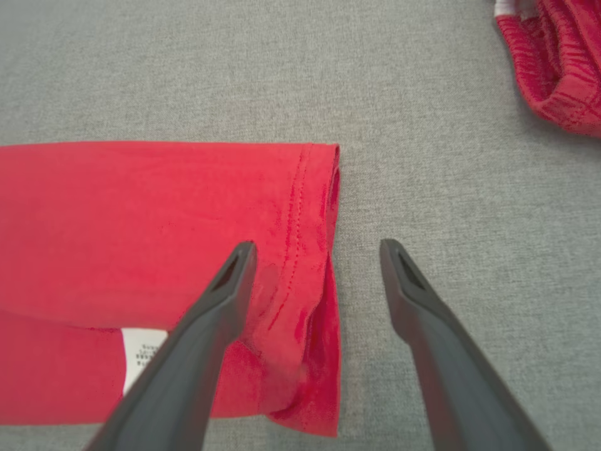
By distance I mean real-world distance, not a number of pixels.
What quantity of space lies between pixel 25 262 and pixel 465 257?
0.222 metres

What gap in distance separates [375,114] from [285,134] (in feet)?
0.162

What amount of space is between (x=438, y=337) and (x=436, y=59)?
0.166 meters

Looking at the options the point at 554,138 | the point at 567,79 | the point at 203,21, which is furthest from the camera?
the point at 203,21

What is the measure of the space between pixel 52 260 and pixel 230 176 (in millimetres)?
102

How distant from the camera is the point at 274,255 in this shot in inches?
5.41

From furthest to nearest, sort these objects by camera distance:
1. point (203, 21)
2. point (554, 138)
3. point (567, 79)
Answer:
point (203, 21), point (554, 138), point (567, 79)

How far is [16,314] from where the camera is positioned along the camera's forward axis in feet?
0.511

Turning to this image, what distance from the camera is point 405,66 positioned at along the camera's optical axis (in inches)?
6.81

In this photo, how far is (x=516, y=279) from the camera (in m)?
0.132

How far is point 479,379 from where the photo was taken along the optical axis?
6.0 centimetres

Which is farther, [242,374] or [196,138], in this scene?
[196,138]

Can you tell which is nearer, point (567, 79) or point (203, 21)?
point (567, 79)

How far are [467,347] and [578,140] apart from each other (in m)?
0.148

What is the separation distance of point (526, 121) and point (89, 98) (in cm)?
25.9

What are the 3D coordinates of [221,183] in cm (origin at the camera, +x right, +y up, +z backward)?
(-4.0, 2.2, -15.9)

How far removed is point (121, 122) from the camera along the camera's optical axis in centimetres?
18.6

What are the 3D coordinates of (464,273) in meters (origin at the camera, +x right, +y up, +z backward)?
(0.073, -0.021, -0.135)

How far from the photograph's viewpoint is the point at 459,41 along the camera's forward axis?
0.575 ft

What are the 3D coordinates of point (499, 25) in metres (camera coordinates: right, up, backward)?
(0.116, 0.116, -0.171)

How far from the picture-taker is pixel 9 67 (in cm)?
22.4

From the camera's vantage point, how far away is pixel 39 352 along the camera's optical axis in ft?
0.487

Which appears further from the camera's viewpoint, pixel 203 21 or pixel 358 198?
pixel 203 21
